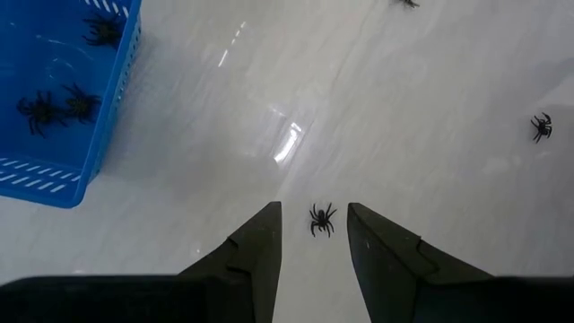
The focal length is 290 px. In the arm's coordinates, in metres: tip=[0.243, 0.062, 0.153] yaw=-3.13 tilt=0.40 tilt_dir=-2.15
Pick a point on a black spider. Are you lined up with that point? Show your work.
Black spider: pixel (322, 218)
Where the gripper would land: (261, 183)
Error right in the image: about 0.060 m
Error up in the image: about -0.036 m
Image right, in the arm's axes = (cos(yaw), sin(yaw)) = (cos(-3.13), sin(-3.13)) = (-1.000, -0.012)
Image up, in the arm's axes = (-sin(yaw), cos(yaw)) = (0.012, -1.000)
Move = error right * image right + error up * image up = 0.060 * (-1.000, -0.012) + (-0.036) * (0.012, -1.000) = (-0.060, 0.035) m
Goal = tip + move = (0.243, 0.062) + (-0.060, 0.035) = (0.183, 0.097) m
Length of the move = sqrt((-0.060)^2 + 0.035^2) = 0.069 m
Lined up (within 0.02 m)? 0.069 >= 0.02, so no
